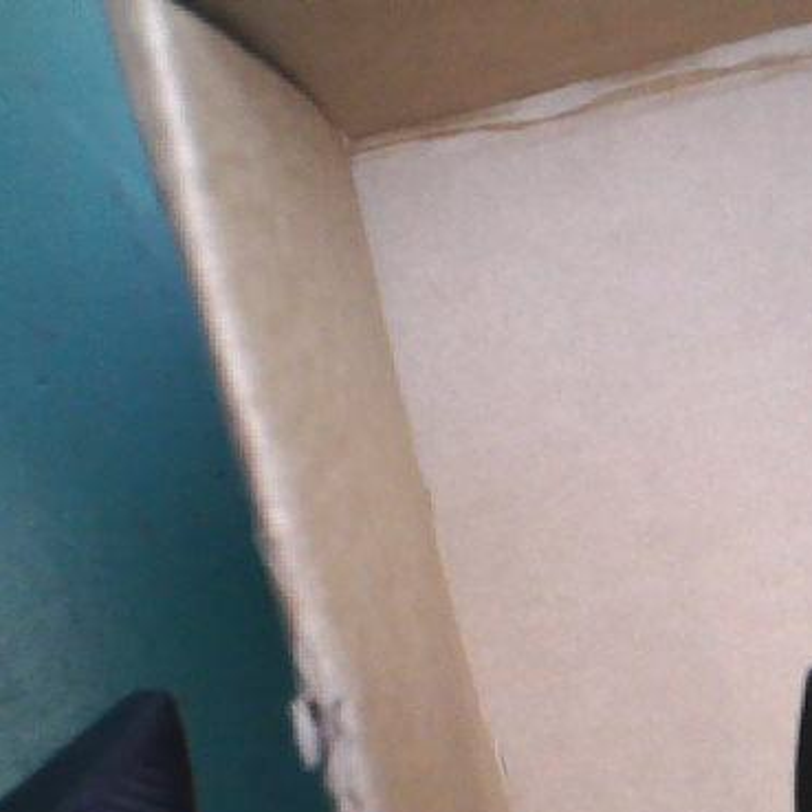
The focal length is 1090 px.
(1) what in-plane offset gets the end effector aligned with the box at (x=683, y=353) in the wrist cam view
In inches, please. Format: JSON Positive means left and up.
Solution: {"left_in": -1.3, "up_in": 1.0}
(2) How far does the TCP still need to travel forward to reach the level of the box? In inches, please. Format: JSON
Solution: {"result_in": 3.3}
